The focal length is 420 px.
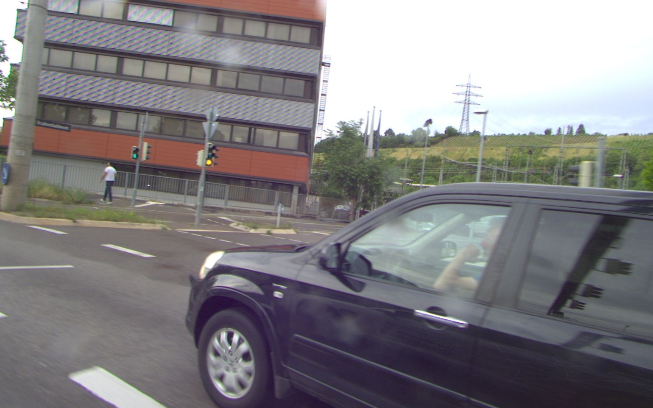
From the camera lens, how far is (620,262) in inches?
69.3

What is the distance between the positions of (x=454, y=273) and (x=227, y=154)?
29286 millimetres

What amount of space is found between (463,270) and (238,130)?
34.3 m

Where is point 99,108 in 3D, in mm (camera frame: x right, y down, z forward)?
(-17188, -6952, 31165)

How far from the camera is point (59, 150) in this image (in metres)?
30.8

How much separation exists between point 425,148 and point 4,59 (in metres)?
30.1

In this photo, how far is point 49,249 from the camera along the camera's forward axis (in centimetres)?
763

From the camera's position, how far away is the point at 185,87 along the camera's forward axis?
3114 cm

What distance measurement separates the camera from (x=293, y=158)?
3146 centimetres

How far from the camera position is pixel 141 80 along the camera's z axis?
102ft

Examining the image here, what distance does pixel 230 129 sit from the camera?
105 ft

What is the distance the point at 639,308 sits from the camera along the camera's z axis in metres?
2.79

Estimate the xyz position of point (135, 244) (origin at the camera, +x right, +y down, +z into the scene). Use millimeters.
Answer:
(-4365, 878, 9492)

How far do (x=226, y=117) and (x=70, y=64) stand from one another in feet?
41.3

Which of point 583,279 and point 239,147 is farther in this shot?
point 239,147

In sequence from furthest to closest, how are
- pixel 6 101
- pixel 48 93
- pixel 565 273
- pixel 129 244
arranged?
pixel 48 93 → pixel 6 101 → pixel 129 244 → pixel 565 273

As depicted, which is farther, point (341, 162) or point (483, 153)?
point (341, 162)

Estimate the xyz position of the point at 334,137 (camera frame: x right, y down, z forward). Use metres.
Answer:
(0.62, -4.97, 32.42)

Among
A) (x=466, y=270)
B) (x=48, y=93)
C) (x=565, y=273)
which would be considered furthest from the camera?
(x=48, y=93)

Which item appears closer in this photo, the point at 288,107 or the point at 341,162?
the point at 288,107

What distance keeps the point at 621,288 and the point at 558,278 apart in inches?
9.2

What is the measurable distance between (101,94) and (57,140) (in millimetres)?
4585

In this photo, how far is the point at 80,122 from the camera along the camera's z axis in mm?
31412
